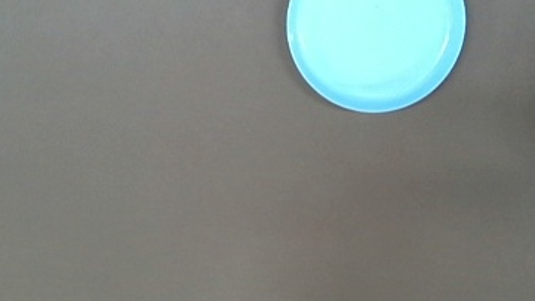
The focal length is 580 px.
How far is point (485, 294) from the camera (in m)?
0.668
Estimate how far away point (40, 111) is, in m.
0.657
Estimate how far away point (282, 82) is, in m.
0.634
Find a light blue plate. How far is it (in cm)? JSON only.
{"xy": [375, 24], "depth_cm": 61.2}
